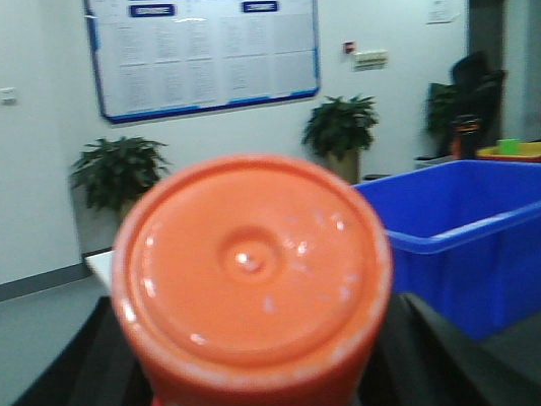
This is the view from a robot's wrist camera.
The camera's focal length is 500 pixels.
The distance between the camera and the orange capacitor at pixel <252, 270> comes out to 92 mm.
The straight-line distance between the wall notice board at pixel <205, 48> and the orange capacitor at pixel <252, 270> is 4466 mm.
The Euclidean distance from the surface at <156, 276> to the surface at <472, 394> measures 55 mm.
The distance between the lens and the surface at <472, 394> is 81 mm.
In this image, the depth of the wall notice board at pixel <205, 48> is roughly 4309 mm.
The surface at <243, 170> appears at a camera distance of 104 mm.
